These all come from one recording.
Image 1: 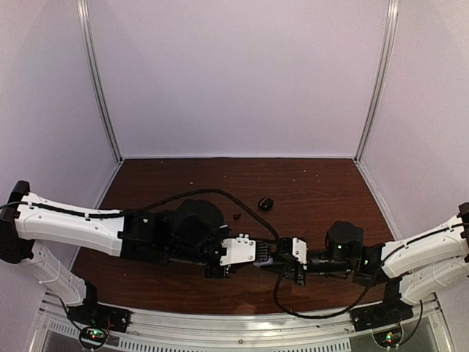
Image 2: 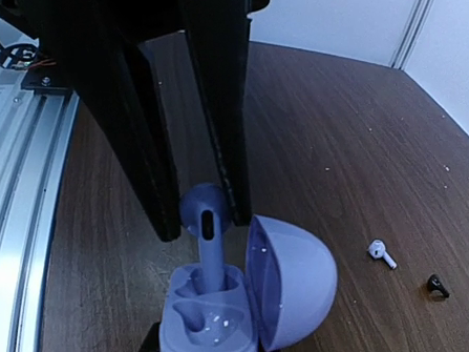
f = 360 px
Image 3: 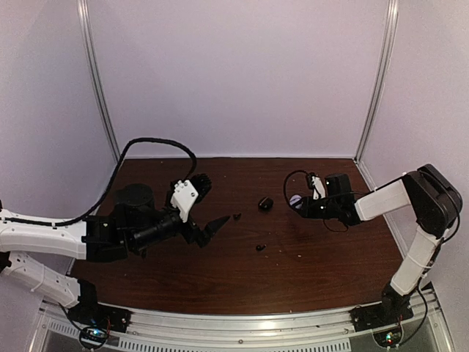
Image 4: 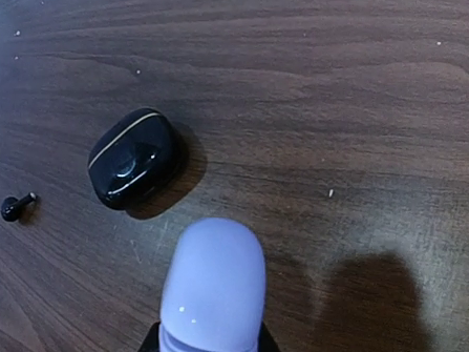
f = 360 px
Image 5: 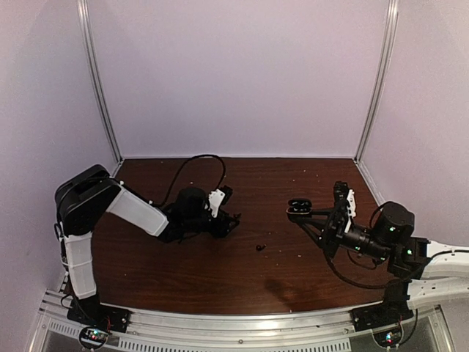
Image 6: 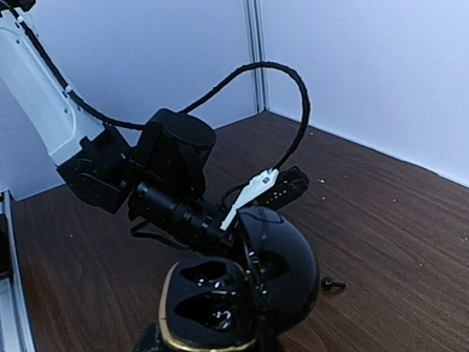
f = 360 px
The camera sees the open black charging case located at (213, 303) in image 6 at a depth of 8.1 centimetres.
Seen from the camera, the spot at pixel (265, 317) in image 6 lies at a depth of 7.9 centimetres.
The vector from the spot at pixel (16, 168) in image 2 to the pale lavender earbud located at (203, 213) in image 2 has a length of 28.1 centimetres.
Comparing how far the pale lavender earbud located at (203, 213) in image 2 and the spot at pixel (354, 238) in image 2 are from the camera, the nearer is the pale lavender earbud located at (203, 213) in image 2.
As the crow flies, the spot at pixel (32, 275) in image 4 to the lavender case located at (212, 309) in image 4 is 19.0 centimetres.
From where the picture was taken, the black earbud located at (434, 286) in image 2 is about 30.3 centimetres away.
